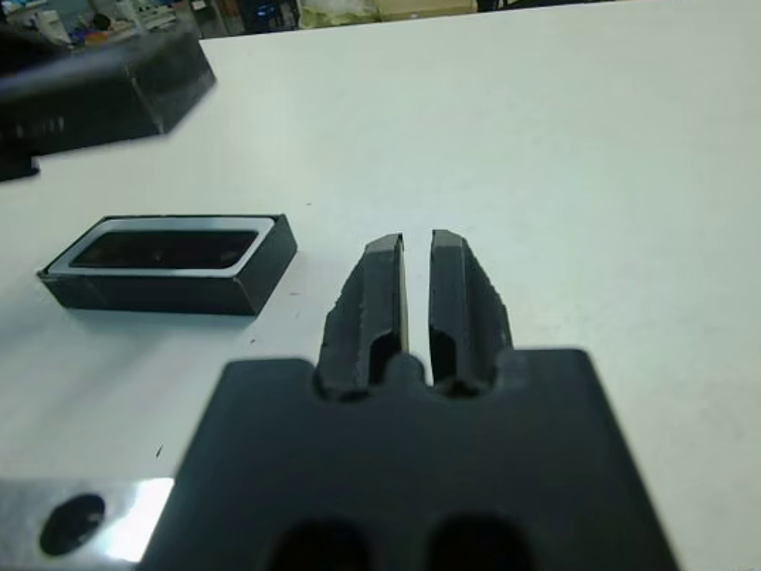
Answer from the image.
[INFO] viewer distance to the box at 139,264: 183 mm
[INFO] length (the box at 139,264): 108 mm
